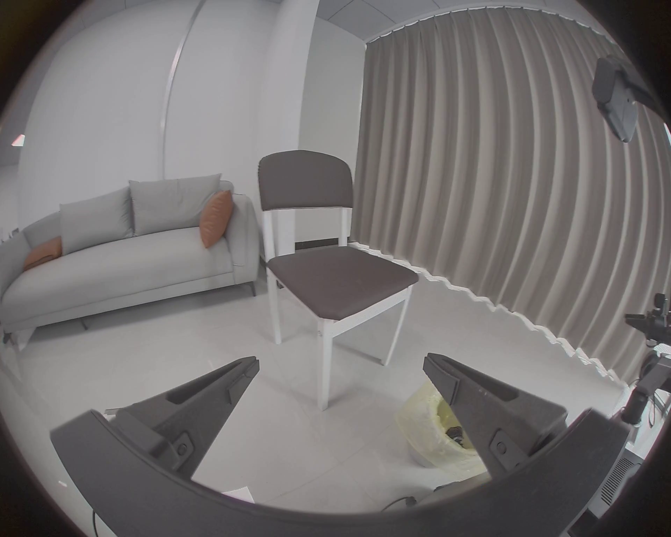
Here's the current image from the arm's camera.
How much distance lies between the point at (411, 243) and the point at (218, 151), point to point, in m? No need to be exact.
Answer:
2.01 metres
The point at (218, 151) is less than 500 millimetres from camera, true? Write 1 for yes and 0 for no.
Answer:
0
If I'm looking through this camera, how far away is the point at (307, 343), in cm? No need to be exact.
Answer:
82 centimetres
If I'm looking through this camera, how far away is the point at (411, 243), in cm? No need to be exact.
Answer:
176 centimetres
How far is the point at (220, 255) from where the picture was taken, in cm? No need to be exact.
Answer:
87 centimetres
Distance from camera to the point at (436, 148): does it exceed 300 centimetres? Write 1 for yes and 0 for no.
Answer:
0
